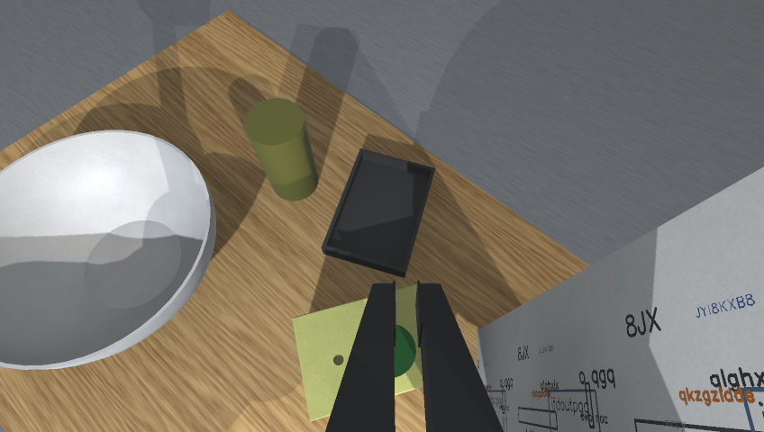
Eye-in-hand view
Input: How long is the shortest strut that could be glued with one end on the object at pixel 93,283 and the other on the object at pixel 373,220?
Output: approx. 2.2 inches
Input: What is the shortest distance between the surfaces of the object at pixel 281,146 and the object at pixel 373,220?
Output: approx. 0.8 inches
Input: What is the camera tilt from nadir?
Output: approx. 25 degrees
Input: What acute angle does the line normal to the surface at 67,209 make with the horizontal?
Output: approx. 43 degrees
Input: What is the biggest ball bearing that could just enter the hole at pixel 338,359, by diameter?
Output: approx. 0.2 inches
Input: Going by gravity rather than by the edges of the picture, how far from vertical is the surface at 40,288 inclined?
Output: approx. 50 degrees
